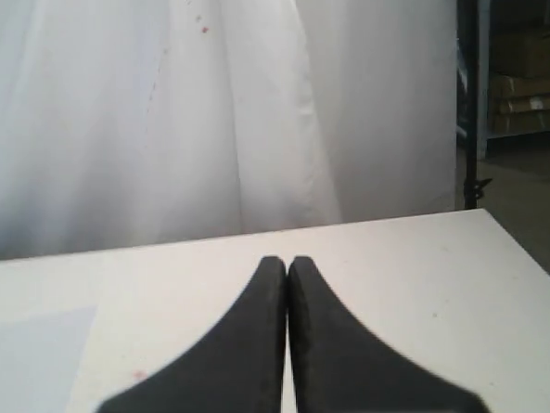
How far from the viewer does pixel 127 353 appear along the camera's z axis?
0.531m

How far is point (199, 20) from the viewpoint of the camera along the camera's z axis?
77.4cm

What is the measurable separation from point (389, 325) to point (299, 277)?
0.443 meters

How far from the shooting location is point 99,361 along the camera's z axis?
522mm

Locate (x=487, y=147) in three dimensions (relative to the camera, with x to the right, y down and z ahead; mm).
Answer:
(1288, -361, 2764)

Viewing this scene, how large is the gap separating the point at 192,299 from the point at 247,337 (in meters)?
0.551

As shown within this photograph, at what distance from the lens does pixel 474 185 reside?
35.23 inches

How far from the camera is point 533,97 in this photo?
2.463 metres

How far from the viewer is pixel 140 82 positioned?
2.686 feet

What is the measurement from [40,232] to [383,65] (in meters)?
0.739

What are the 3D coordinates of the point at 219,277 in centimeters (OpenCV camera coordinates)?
(-7.9, 10.0, 65.9)

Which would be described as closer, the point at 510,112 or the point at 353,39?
the point at 353,39

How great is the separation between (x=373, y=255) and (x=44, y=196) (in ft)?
2.088

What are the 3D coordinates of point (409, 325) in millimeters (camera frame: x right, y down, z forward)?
(150, 133, 519)

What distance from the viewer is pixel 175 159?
0.875 metres

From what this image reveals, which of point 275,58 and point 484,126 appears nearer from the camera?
point 275,58

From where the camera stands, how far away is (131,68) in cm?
80.8

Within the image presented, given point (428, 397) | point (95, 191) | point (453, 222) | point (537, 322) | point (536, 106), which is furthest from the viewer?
point (536, 106)

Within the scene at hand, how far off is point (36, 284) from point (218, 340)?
70.9cm

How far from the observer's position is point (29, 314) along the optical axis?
0.624 metres

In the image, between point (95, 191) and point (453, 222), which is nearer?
point (453, 222)

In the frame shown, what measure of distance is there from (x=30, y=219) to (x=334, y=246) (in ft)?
1.987

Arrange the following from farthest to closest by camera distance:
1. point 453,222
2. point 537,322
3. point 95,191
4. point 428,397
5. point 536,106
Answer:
point 536,106 → point 95,191 → point 453,222 → point 537,322 → point 428,397
